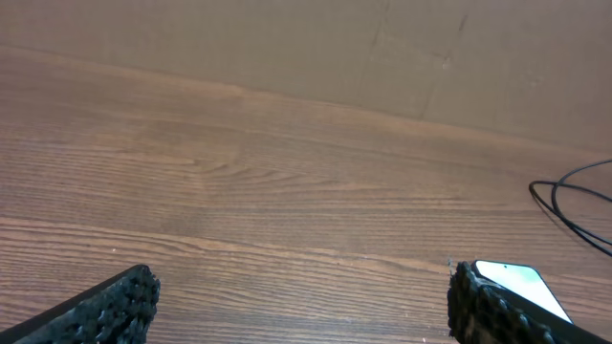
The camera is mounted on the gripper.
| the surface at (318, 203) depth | 371mm |
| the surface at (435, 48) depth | 572mm |
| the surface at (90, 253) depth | 261mm |
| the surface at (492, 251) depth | 362mm |
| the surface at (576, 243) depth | 408mm |
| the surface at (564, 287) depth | 340mm |
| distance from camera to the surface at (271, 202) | 356mm |
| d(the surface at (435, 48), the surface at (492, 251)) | 386mm |
